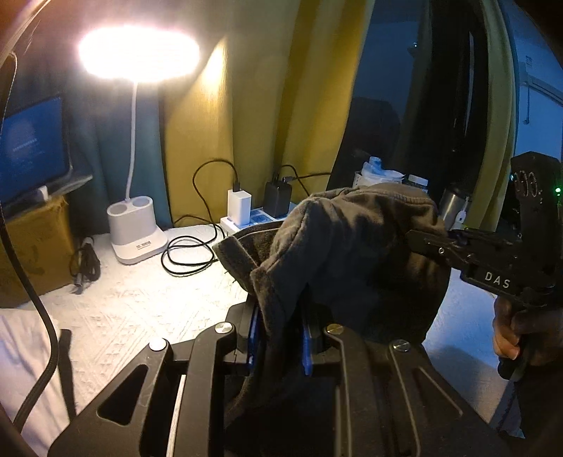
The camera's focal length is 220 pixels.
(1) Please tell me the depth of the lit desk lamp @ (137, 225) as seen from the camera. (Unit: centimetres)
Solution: around 31.4 cm
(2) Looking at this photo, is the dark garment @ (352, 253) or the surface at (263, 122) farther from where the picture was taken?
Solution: the surface at (263, 122)
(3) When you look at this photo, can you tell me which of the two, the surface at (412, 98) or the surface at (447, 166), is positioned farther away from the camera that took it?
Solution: the surface at (447, 166)
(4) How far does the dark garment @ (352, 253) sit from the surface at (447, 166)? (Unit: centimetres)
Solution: around 104.5 cm
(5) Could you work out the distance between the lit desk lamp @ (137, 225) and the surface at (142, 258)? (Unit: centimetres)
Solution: around 5.9 cm
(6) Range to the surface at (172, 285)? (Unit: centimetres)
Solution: around 27.4 cm
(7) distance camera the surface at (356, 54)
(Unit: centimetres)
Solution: around 26.4 cm
